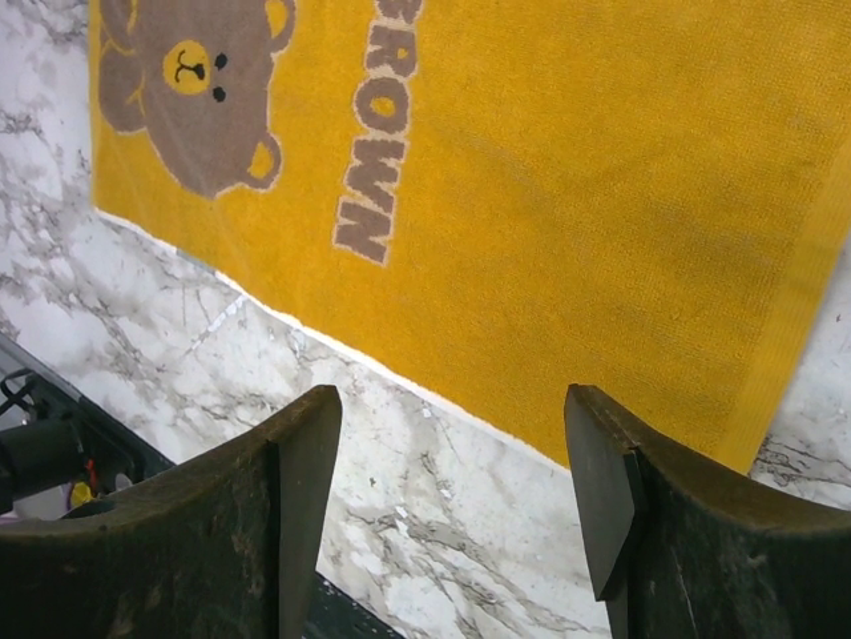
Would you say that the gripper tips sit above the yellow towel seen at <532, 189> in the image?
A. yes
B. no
B. no
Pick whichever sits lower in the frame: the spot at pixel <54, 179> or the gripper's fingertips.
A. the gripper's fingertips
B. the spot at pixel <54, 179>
A. the gripper's fingertips
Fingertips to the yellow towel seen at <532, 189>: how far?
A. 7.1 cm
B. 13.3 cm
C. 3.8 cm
B. 13.3 cm
